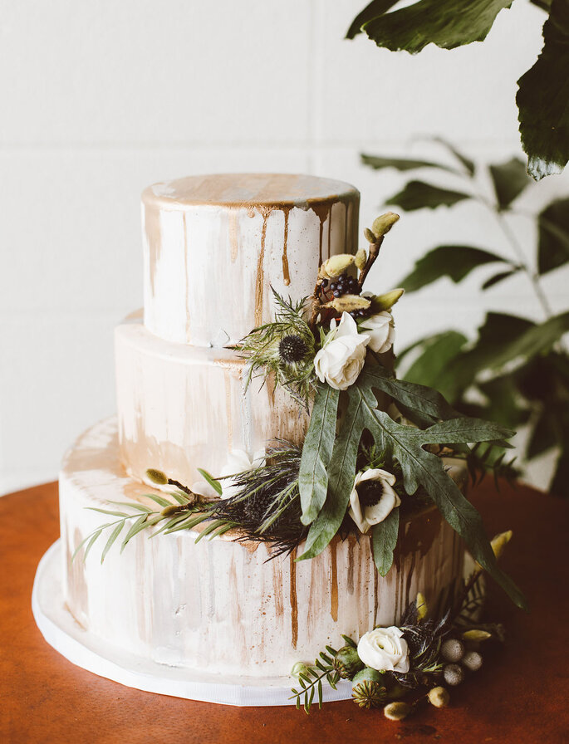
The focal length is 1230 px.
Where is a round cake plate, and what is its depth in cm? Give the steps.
Location: (144, 667)
Endpoints: (31, 607), (345, 699)
Size in the image = √((345 − 31)² + (699 − 607)²) = 327 px
True size ≈ 22.7 cm
Distance from the camera = focal length × true size ÷ size in the image = 1230 × 22.7 ÷ 327 = 85.4 cm
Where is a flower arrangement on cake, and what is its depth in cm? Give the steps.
Location: (350, 482)
Endpoints: (321, 266), (408, 711)
Size in the image = √((408 − 321)² + (711 − 266)²) = 453 px
True size ≈ 30.0 cm
Distance from the camera = focal length × true size ÷ size in the image = 1230 × 30.0 ÷ 453 = 81.5 cm
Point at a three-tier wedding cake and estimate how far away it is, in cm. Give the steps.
Location: (213, 428)
Endpoints: (204, 697), (233, 174)
Size in the image = √((233 − 204)² + (697 − 174)²) = 524 px
True size ≈ 35.8 cm
Distance from the camera = focal length × true size ÷ size in the image = 1230 × 35.8 ÷ 524 = 84.0 cm
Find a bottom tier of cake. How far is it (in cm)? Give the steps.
Location: (229, 582)
Endpoints: (63, 559), (445, 599)
Size in the image = √((445 − 63)² + (599 − 559)²) = 384 px
True size ≈ 26.2 cm
Distance from the camera = focal length × true size ÷ size in the image = 1230 × 26.2 ÷ 384 = 83.9 cm
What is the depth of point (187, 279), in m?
0.842
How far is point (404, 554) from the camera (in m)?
0.838
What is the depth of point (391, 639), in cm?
82.5
